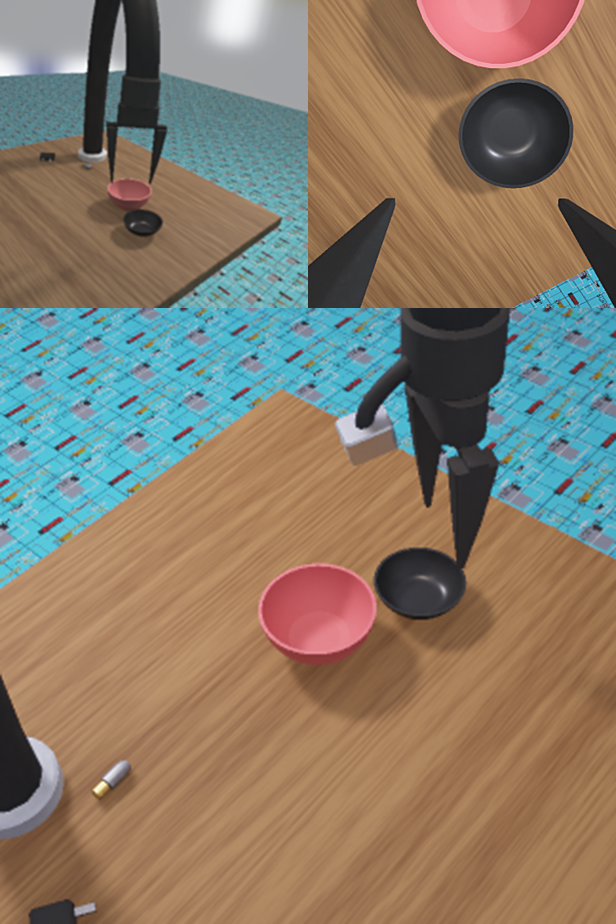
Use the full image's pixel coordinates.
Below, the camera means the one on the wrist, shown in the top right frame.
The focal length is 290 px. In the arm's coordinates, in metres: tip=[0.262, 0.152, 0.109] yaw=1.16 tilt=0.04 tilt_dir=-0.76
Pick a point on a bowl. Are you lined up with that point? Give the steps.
Bowl: pixel (516, 133)
Going straight down, the gripper lands at: (469, 135)
Error right in the image ~ 0.042 m
Error up in the image ~ 0.000 m
Image right, in the arm's axes = (cos(yaw), sin(yaw)) = (cos(1.16), sin(1.16)) = (0.399, 0.917)
Image up, in the arm's axes = (-sin(yaw), cos(yaw)) = (-0.917, 0.399)
Move = error right * image right + error up * image up = 0.042 * (0.399, 0.917) + 0.000 * (-0.917, 0.399) = (0.017, 0.039) m
New position = tip + move = (0.262, 0.152) + (0.017, 0.039) = (0.279, 0.191) m
Distance to move = sqrt(0.017**2 + 0.039**2) = 0.043 m
Lined up (within 0.02 m)? 0.043 >= 0.02, so no
